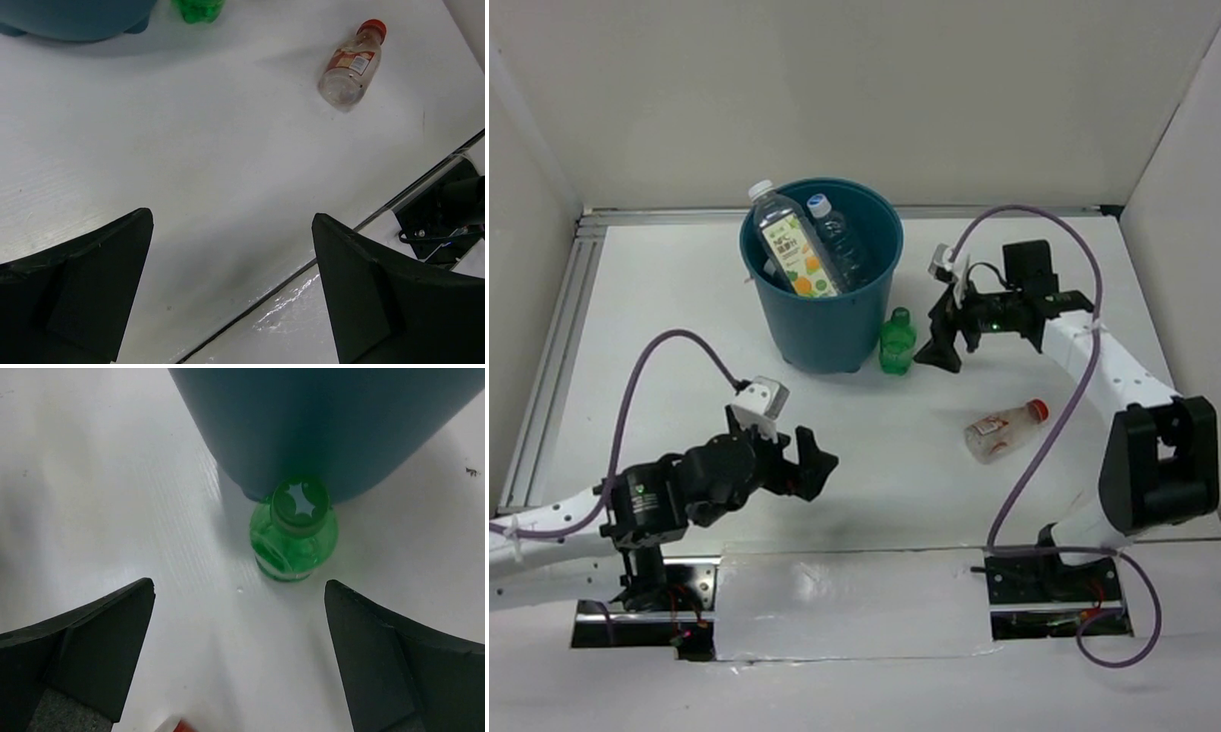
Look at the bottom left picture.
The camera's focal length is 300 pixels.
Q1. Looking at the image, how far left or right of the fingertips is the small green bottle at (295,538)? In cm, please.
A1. Roughly 3.4 cm to the right.

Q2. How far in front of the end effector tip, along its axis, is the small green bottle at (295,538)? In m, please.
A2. Around 0.044 m to go.

